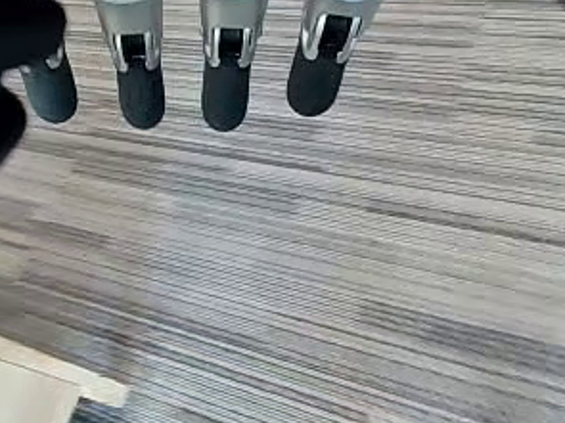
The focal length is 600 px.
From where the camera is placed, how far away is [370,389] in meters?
0.558

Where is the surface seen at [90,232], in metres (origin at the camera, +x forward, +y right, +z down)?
(0.691, -0.227, 0.025)

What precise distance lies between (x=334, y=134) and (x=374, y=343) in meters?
0.227

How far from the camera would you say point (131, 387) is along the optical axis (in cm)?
60.2

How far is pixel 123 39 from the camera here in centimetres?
15.5

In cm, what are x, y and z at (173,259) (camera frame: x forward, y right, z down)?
(65.3, -12.0, 5.3)

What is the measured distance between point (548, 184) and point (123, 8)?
1.760 feet

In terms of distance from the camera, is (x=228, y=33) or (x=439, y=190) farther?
(x=439, y=190)

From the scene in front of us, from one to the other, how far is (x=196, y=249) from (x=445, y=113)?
0.946 feet

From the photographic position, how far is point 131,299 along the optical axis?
64.4 centimetres

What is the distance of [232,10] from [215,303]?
1.642 feet

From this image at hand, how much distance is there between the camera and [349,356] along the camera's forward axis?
1.879ft

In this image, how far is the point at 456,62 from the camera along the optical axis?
2.209ft

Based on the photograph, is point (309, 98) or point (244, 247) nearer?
point (309, 98)

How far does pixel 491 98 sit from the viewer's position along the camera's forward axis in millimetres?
649

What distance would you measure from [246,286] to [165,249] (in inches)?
4.15

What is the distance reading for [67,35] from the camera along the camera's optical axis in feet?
2.696

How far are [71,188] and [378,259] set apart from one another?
37.8cm

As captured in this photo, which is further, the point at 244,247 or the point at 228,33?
the point at 244,247

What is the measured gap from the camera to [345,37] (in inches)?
6.00

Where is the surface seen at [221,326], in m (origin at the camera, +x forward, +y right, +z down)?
(0.610, -0.063, 0.118)
